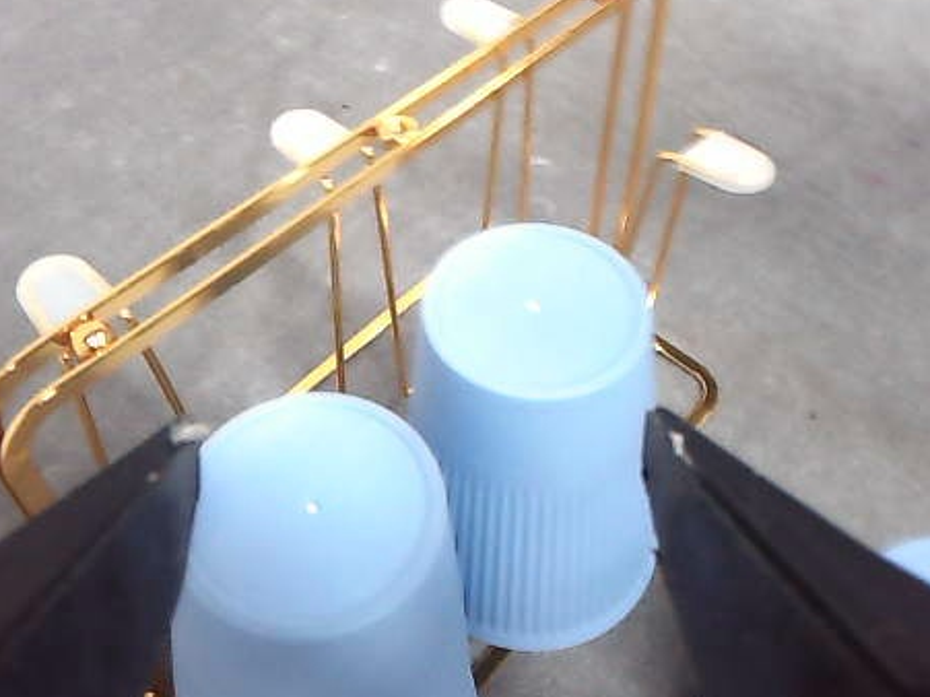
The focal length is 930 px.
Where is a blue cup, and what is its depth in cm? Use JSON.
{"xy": [535, 382], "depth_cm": 21.7}
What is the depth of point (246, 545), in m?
0.19
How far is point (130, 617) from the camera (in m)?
0.10
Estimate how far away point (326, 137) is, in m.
0.27
